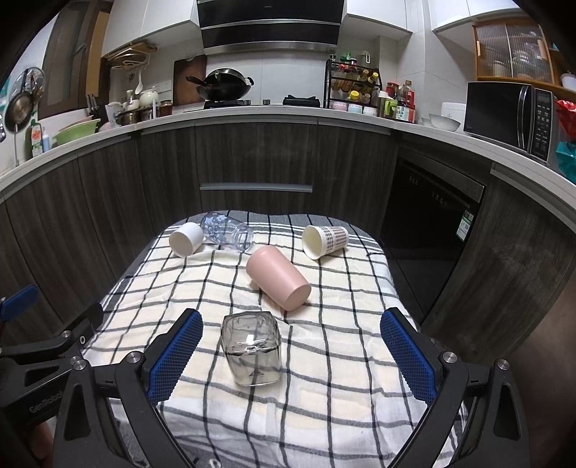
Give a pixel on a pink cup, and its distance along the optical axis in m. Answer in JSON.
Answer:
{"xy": [277, 277], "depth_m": 0.356}

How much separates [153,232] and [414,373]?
1.50m

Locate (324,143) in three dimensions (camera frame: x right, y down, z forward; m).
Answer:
(0.153, -0.486, 0.955)

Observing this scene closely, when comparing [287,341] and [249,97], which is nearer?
[287,341]

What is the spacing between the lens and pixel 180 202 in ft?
3.70

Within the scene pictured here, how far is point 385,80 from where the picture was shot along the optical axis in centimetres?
105.7

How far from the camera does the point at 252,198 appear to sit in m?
1.11

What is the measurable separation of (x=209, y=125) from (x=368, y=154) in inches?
30.72

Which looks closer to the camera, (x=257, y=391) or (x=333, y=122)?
(x=257, y=391)

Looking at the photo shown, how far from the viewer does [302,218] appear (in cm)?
65.6

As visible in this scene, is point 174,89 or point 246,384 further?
point 174,89

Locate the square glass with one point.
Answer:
(252, 353)

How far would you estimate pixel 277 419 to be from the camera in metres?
0.21

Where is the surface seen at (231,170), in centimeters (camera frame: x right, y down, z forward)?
(-30.0, -38.4, 103.4)

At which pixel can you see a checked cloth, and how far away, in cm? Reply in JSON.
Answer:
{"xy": [324, 360], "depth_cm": 28.5}

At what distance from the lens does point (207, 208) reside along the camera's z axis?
1.15 metres

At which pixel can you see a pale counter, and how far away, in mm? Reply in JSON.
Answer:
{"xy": [252, 111], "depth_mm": 853}

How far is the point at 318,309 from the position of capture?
1.215ft

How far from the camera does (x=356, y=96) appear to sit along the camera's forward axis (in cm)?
106.4

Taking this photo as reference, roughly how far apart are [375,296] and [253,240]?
313mm

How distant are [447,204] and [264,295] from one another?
2.043 ft
